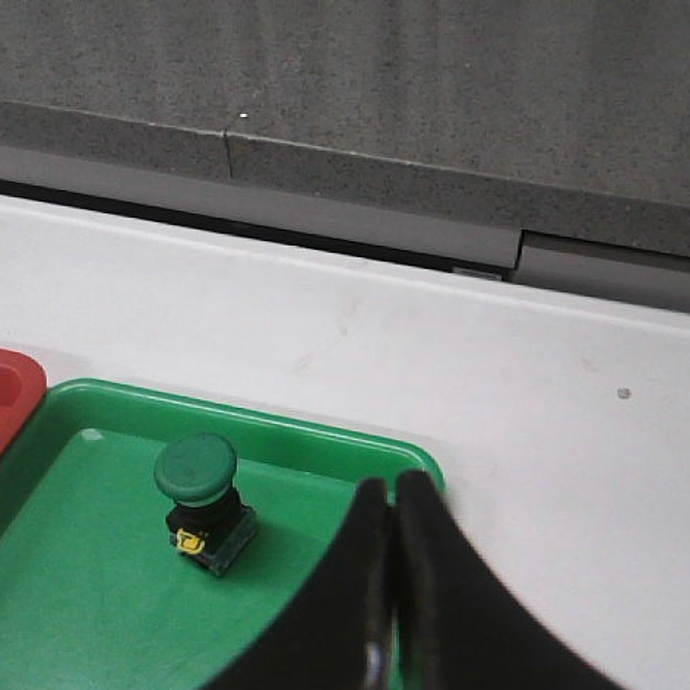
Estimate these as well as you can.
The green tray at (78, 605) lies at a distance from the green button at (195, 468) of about 105 millimeters.
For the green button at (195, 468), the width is 36 millimeters.
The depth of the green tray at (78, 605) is 370 millimeters.
